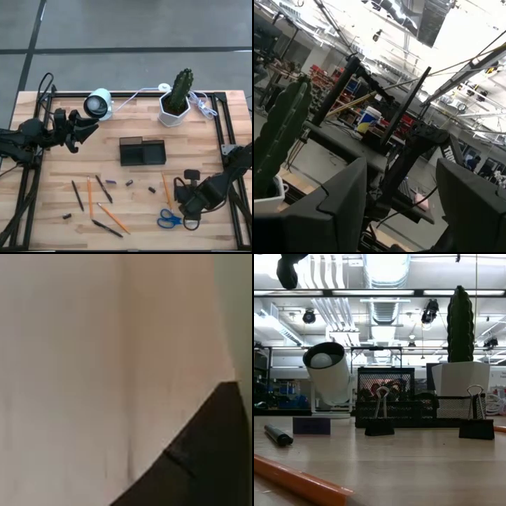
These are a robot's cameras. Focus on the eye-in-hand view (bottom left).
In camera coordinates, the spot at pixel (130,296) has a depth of 15.7 cm.
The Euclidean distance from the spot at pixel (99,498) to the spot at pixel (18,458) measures 2.6 cm.
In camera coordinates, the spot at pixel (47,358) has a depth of 16.2 cm.
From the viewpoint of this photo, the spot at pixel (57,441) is 16.7 cm away.
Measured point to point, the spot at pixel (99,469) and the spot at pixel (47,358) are 3.5 cm apart.
